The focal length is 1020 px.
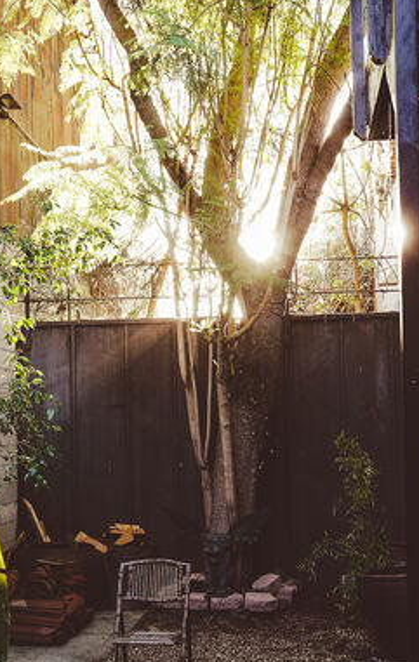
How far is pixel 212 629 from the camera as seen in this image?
27.7 ft

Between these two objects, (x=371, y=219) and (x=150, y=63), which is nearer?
(x=150, y=63)

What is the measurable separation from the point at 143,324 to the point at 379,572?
11.9 ft

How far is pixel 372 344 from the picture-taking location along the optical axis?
9931 millimetres

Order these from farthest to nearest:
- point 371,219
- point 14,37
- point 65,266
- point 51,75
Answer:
point 371,219
point 51,75
point 14,37
point 65,266

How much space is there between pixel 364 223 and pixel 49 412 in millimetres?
11262

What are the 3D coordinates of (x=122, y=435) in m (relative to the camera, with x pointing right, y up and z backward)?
(-0.87, -1.04, -10.23)

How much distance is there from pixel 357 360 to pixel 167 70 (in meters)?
3.38

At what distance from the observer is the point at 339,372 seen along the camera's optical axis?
9.94 metres

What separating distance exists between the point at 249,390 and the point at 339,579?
208cm

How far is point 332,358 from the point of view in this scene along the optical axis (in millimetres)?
9948

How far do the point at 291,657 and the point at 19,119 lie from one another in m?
6.94

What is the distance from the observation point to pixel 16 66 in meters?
9.41

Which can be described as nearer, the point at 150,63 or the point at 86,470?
the point at 150,63

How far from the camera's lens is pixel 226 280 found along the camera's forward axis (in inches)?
350

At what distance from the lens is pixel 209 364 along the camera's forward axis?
9.71 m

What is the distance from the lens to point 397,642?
7.08 metres

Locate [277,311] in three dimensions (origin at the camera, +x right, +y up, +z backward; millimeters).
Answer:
(614, 176, -9325)

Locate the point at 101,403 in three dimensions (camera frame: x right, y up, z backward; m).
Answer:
(-1.09, -0.73, -10.28)

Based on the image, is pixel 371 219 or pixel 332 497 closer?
pixel 332 497

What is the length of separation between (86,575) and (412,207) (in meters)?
6.49

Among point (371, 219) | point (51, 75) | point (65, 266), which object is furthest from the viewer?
point (371, 219)

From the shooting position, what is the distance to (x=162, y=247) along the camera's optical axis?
408 inches
